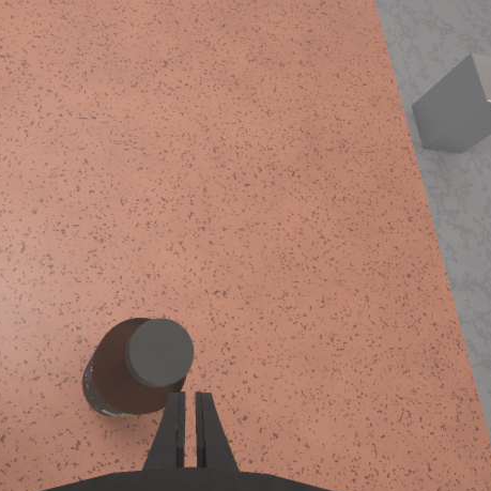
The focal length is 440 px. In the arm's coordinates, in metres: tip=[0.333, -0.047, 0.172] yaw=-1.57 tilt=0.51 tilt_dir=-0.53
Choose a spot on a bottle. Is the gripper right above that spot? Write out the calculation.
Bottle: pixel (147, 362)
Going straight down, the gripper lands at: (137, 408)
Offset right in the image ≈ -0.004 m
Offset up in the image ≈ 0.018 m
Image right, in the arm's axes = (cos(yaw), sin(yaw)) = (cos(-1.57), sin(-1.57)) = (0.001, -1.000)
Image up, in the arm's axes = (-sin(yaw), cos(yaw)) = (1.000, 0.001)
Move = offset right × image right + offset up × image up = -0.004 × (0.001, -1.000) + 0.018 × (1.000, 0.001) = (0.018, 0.004) m
Goal = tip + move = (0.333, -0.047) + (0.018, 0.004) = (0.351, -0.043) m
Length of the move = √(0.018² + 0.004²) = 0.018 m
Lined up (within 0.02 m)? 0.018 < 0.02, so yes
